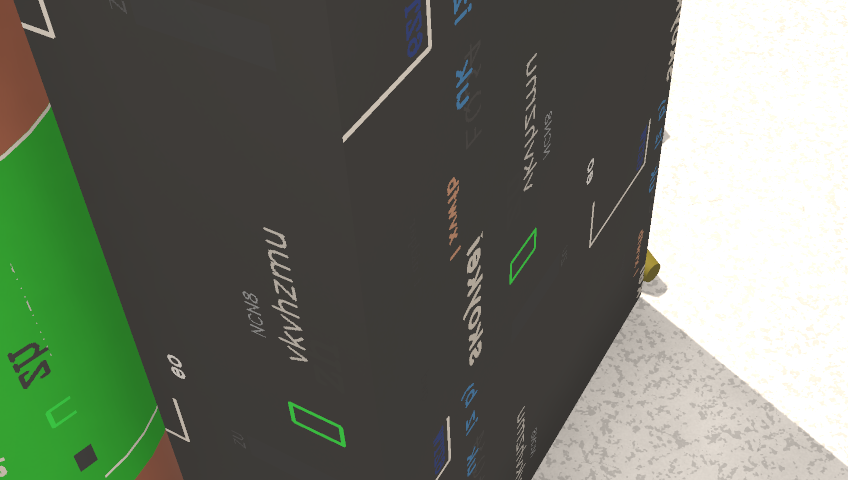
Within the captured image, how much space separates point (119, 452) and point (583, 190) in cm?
13.7

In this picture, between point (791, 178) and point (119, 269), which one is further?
point (791, 178)

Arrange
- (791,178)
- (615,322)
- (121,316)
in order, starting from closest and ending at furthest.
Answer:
(121,316)
(615,322)
(791,178)

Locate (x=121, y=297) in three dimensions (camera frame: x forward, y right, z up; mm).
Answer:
(238, -64, -12)

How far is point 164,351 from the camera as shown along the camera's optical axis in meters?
0.244

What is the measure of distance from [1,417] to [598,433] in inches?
7.12

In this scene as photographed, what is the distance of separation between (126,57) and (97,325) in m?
0.104

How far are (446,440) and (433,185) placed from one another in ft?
0.258

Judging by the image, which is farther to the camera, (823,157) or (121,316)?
(823,157)

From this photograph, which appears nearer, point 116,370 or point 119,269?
point 119,269

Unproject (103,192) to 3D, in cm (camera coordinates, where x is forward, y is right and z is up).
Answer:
(21.2, -6.0, 0.9)

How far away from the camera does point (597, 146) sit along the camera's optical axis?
0.927 ft

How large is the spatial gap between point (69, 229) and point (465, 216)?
0.090 meters

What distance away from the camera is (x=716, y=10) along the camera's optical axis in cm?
51.1

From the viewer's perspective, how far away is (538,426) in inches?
12.88

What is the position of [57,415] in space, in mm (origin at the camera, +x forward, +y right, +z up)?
(266, -87, -41)

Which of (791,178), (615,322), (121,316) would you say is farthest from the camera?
(791,178)

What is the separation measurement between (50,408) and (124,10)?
0.125 meters

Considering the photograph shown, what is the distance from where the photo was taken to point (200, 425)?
0.260 metres

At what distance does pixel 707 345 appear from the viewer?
1.234 feet

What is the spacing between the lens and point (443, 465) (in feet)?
0.854

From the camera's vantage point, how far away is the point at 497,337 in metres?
0.263

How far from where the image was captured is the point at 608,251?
1.081ft
